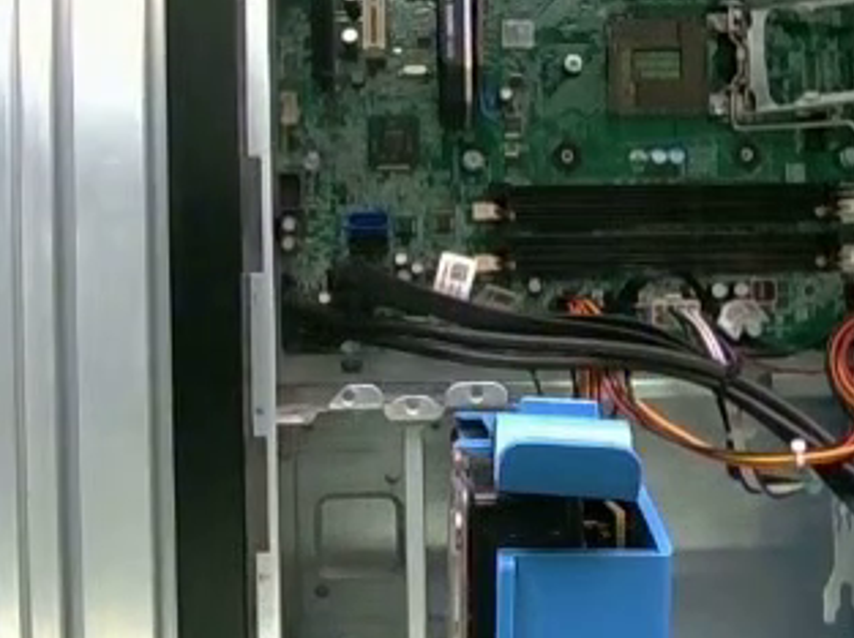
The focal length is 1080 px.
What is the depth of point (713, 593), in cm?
46.5
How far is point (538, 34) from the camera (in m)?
0.45
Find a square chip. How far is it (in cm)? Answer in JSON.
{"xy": [656, 58], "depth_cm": 44.5}
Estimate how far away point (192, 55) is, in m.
0.29
